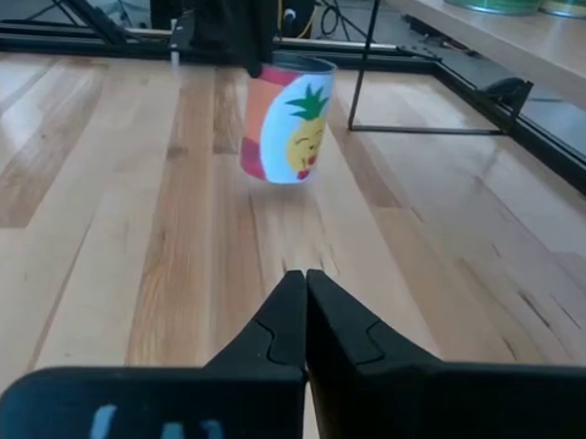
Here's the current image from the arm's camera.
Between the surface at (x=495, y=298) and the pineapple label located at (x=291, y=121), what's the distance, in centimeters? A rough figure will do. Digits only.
19
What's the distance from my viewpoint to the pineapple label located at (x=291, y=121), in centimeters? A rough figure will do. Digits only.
29
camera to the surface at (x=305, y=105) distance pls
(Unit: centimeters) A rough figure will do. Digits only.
28
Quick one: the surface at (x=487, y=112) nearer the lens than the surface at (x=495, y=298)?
no
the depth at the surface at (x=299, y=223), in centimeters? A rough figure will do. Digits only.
31
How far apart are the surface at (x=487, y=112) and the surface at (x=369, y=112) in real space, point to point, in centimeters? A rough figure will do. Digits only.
16
